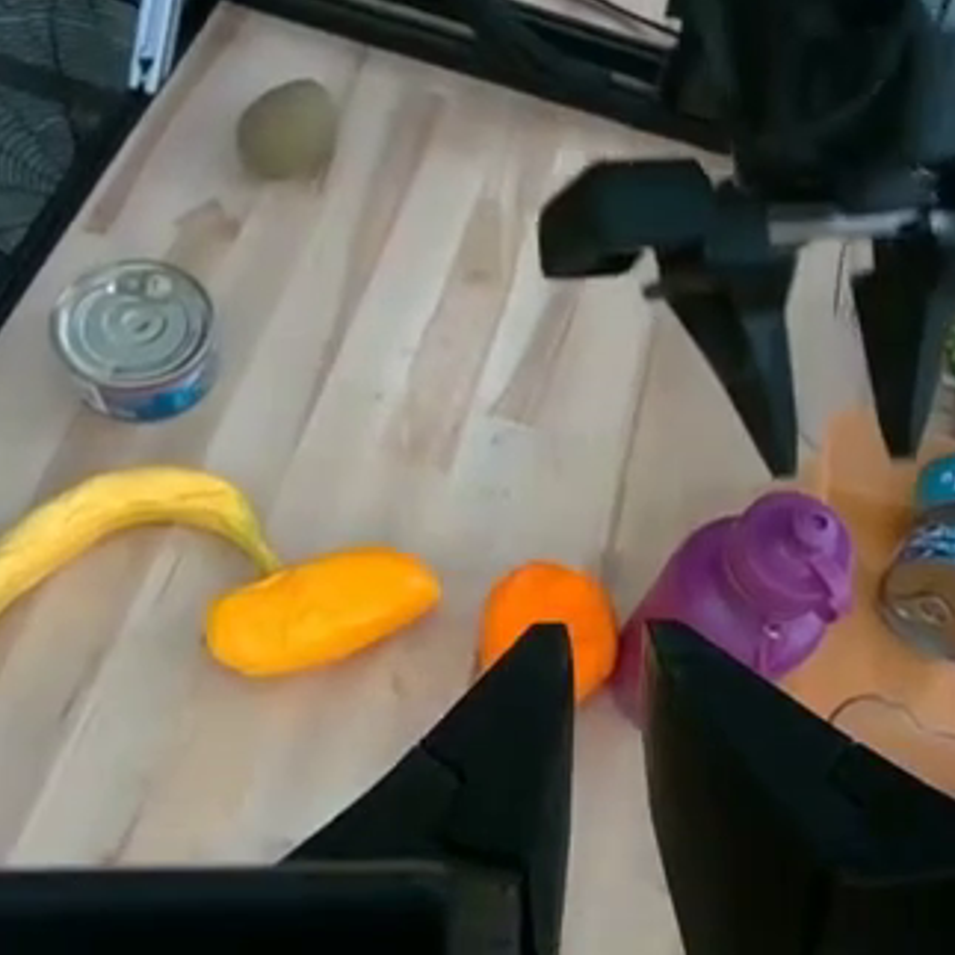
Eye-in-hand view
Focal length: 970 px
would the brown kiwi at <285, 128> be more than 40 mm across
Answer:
Yes.
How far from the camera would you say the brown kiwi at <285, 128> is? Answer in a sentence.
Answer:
The z-distance from the camera to the brown kiwi at <285, 128> is 61.4 cm.
